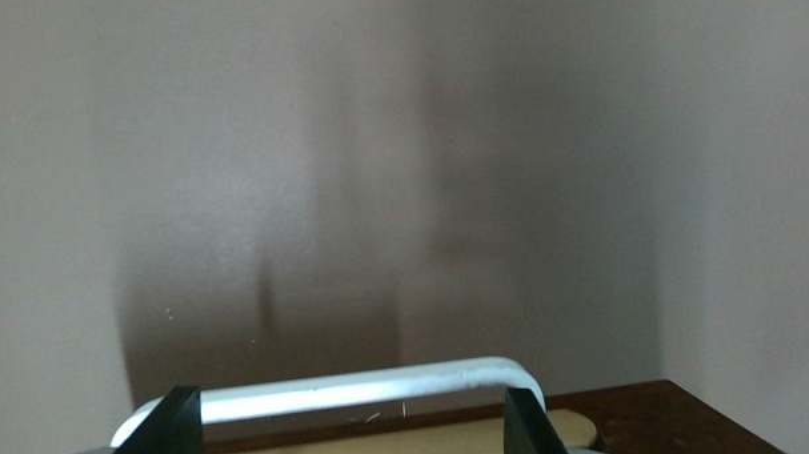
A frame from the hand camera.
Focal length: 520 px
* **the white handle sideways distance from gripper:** left: 17 mm
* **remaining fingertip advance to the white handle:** 33 mm
